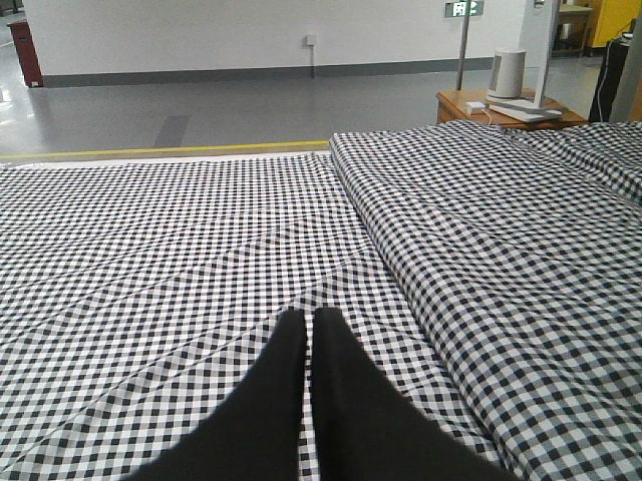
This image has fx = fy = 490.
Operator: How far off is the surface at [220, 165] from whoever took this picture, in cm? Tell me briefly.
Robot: Seen from the camera, the surface at [220, 165] lies at a depth of 145.1 centimetres.
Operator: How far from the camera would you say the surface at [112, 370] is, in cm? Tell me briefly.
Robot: Relative to the camera, the surface at [112, 370] sits at a depth of 73.0 centimetres.
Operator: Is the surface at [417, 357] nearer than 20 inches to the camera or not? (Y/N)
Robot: N
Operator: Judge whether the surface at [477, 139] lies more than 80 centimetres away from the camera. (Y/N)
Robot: Y
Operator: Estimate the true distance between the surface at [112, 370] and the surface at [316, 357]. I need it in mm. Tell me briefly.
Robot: Between the surface at [112, 370] and the surface at [316, 357], the distance is 718 millimetres.
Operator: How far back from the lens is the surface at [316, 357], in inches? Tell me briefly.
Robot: Looking through the camera, the surface at [316, 357] is about 4.1 inches away.
